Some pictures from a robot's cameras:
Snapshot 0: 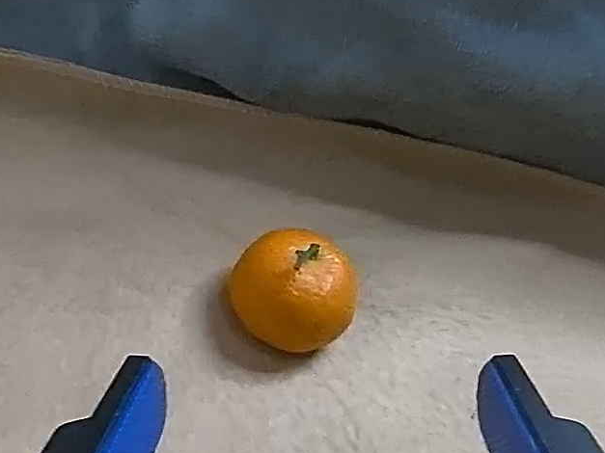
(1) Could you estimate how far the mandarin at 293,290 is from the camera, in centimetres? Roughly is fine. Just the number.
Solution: 16
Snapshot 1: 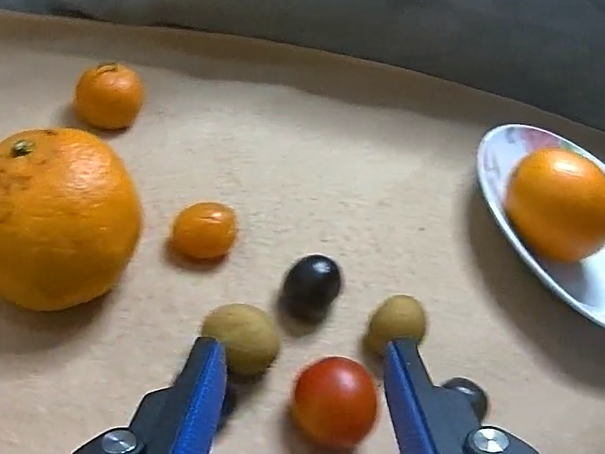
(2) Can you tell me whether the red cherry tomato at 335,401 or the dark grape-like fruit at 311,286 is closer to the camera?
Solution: red cherry tomato
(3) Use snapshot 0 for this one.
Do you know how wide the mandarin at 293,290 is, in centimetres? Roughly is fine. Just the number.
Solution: 4
